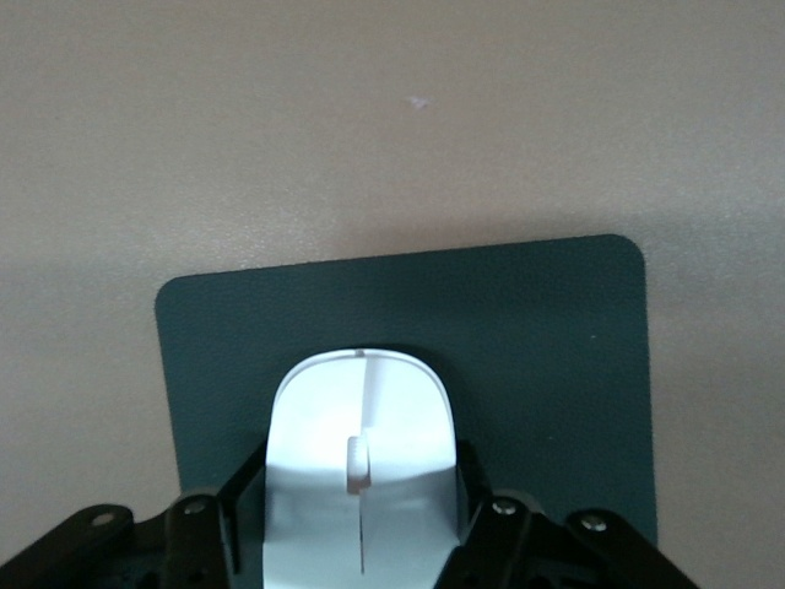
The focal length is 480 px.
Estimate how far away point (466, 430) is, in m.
0.16
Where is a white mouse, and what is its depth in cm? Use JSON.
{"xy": [361, 508], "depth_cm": 14.3}
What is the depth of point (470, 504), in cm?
12.3
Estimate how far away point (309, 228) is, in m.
0.16
